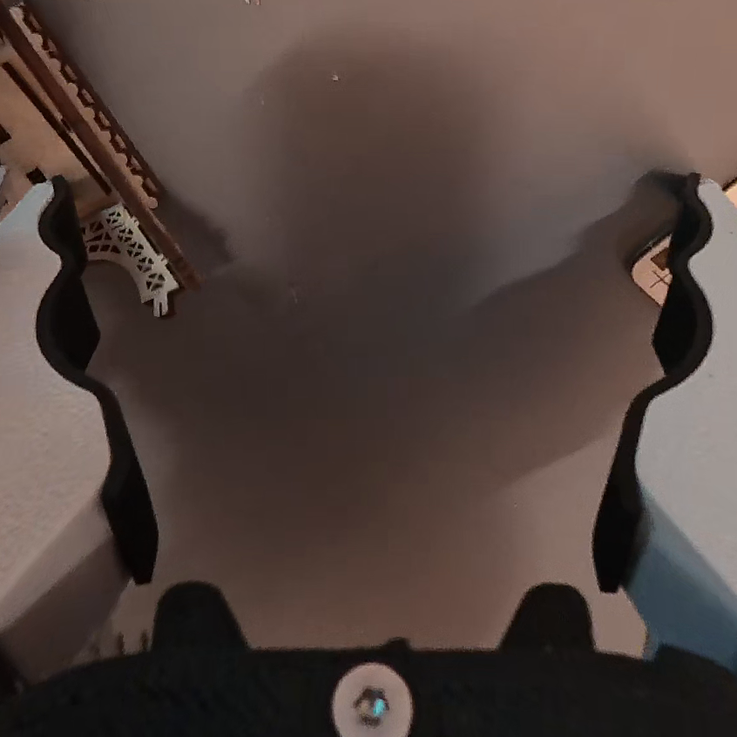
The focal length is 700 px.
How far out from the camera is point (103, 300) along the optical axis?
170mm

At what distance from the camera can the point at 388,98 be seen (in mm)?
135

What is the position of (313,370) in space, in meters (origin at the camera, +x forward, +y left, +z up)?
(0.178, 0.014, 0.001)

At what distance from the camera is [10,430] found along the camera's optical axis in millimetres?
78

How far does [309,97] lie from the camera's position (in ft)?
0.45

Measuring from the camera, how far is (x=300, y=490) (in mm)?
203

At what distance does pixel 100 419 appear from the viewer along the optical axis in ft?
0.26

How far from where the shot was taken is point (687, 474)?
0.243ft

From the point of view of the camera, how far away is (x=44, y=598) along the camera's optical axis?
0.07m

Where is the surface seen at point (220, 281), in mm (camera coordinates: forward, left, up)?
(164, 35, 21)

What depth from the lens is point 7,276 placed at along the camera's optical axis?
3.80 inches

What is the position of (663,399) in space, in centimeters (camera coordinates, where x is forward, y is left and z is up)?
(8.1, -3.3, -0.3)
